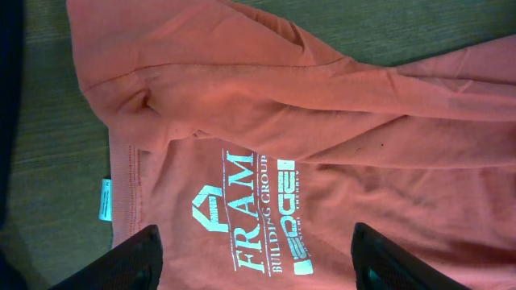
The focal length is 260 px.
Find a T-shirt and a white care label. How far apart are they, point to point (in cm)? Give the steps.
T-shirt: pixel (284, 142), depth: about 21.2 cm
White care label: pixel (105, 212), depth: about 21.4 cm
Offset in the image plane: about 15.8 cm
Depth offset = 21.4 - 21.2 = 0.2 cm
Total distance = sqrt(offset in the image plane^2 + depth offset^2) = sqrt(15.8^2 + 0.2^2) = 15.8 cm
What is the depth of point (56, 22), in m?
0.22
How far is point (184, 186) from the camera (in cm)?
21.6
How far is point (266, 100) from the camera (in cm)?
20.9
